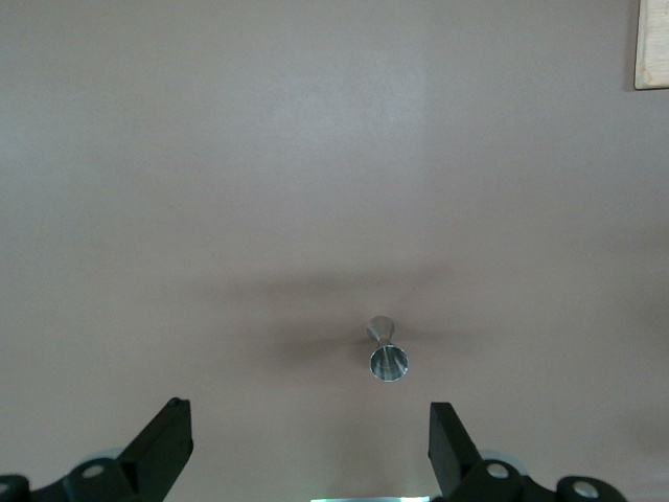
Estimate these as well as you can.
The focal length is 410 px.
Query: Tool tip moves 23 centimetres along its heading. Still short of the jigger at (389, 363) afterwards? Answer yes or no.
Result: Yes.
Query: You're trying to reach the jigger at (389, 363). Move left or right?
Result: right
